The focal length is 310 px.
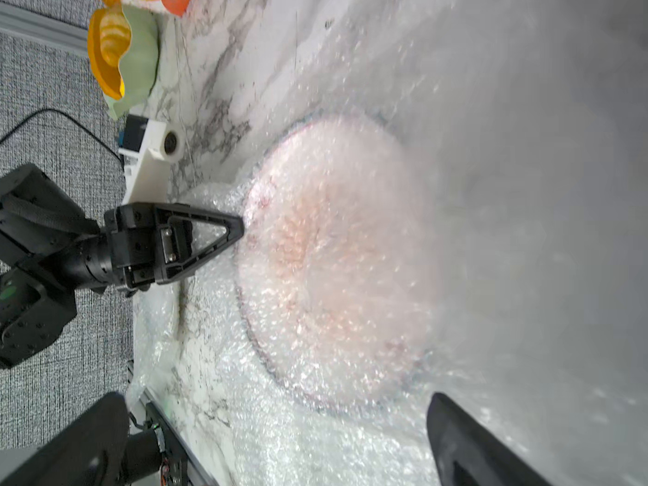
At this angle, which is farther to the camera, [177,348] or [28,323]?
[177,348]

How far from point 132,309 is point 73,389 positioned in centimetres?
22.1

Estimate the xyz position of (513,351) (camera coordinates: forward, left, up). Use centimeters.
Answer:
(14.9, -8.0, -4.4)

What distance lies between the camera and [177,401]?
46.1 centimetres

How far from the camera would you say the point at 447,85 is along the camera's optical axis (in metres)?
0.167

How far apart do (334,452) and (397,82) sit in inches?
9.00

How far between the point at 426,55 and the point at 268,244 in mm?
175

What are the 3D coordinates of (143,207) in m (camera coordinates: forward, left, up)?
(0.230, 0.146, 0.027)

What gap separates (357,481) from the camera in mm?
208

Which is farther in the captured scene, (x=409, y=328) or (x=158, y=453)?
(x=158, y=453)

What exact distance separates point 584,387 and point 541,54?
0.403 ft

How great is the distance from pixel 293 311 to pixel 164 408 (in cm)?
42.2

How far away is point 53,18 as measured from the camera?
607 mm

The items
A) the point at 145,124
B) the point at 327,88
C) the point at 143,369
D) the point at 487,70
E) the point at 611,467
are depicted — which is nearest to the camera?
the point at 611,467

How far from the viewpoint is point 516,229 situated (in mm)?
147

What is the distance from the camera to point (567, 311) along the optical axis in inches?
5.37

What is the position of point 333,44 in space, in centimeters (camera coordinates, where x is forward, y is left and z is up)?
(22.1, -0.5, 13.1)

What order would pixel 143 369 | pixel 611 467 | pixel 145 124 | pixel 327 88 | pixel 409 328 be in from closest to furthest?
pixel 611 467
pixel 409 328
pixel 327 88
pixel 145 124
pixel 143 369

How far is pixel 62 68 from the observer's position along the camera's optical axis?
64.7 centimetres

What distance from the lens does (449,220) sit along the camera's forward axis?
0.167 metres

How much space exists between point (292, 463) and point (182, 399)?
0.277 meters

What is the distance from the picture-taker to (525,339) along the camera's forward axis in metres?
0.146

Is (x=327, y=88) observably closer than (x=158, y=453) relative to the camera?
Yes
